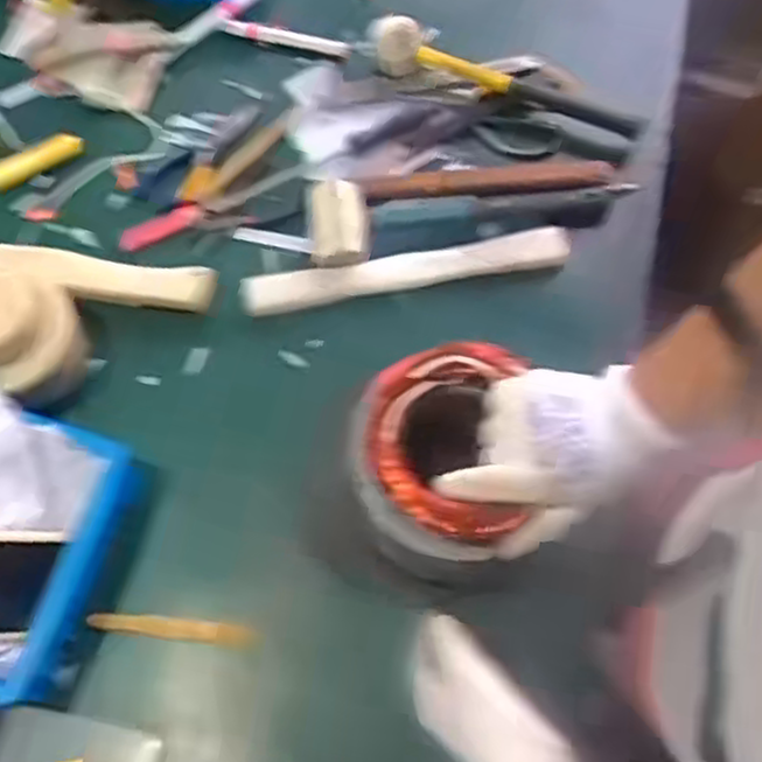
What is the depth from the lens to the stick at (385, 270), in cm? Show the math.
Edges: (242, 299), (570, 243)
Real span across the line of sight ≈ 31.6 cm
Span in the image = √((570 - 242)² + (299 - 243)²) = 333 px
Focal length ≈ 890 px
Depth = focal length × real span / span in the image = 890 × 31.6 / 333 = 84.5 cm
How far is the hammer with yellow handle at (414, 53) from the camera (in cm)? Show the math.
Edges: (370, 23), (636, 139)
Real span across the line of sight ≈ 29.8 cm
Span in the image = √((636 - 370)² + (139 - 23)²) = 290 px
Depth = focal length × real span / span in the image = 890 × 29.8 / 290 = 91.5 cm
